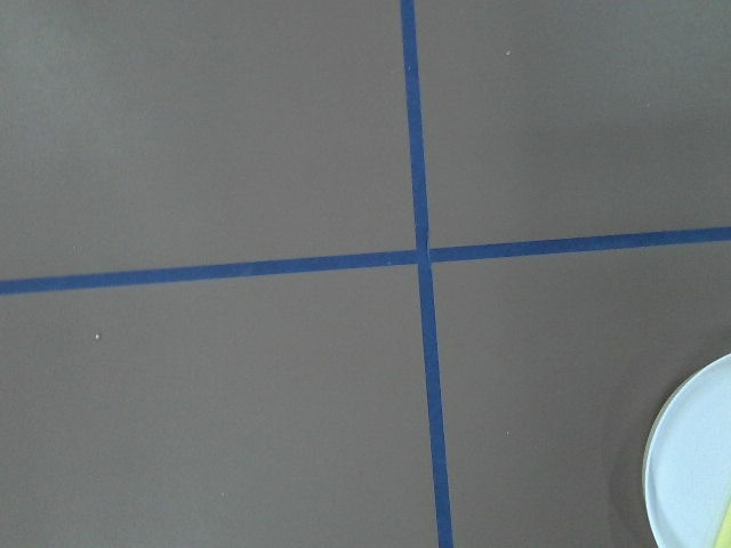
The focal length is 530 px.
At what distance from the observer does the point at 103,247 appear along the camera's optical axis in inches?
14.70

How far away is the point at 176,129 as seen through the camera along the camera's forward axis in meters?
0.376

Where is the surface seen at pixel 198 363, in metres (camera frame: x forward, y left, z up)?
(0.370, 0.117, -0.060)

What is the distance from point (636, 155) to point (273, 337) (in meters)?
0.284

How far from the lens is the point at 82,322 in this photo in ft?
1.219

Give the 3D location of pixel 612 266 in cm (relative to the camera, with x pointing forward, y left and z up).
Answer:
(37.0, -17.2, 0.7)

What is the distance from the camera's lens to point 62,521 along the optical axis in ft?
1.204

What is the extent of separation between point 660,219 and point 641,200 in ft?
0.062

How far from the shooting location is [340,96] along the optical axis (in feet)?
1.232

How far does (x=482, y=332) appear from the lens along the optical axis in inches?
14.53

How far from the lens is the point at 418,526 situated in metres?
0.365

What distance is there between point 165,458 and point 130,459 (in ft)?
0.079

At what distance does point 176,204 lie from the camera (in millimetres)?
374

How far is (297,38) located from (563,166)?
209 millimetres

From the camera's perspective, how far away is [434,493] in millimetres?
366

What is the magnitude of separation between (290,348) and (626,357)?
0.233m

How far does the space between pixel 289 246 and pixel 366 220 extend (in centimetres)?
5.6

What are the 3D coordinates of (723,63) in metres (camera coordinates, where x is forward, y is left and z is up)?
(0.372, -0.252, 0.151)
